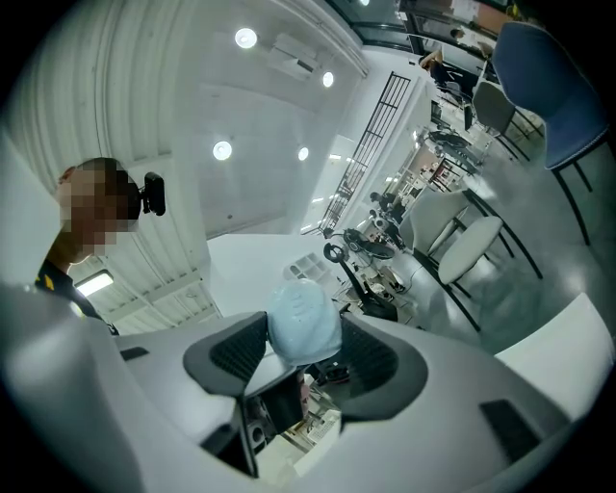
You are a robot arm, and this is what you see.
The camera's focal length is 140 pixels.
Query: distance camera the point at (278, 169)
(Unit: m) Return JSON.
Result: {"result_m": 5.105}
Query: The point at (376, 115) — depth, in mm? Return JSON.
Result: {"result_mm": 3643}
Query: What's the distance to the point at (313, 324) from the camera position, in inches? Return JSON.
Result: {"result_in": 3.4}
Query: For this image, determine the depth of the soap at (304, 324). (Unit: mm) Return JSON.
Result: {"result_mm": 86}
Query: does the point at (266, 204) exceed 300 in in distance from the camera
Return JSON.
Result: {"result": false}
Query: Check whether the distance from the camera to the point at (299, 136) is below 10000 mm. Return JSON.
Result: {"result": true}
